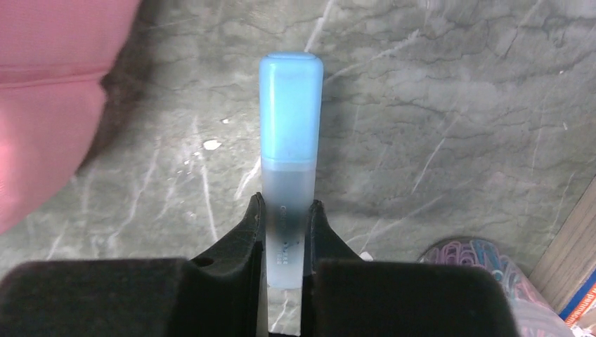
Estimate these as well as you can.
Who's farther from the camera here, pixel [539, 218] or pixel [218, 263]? pixel [539, 218]
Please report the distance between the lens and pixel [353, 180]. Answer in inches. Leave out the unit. 6.2
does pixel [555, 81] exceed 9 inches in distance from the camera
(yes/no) no
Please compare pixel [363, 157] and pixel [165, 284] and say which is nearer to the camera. pixel [165, 284]
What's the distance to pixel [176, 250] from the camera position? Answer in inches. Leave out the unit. 7.4
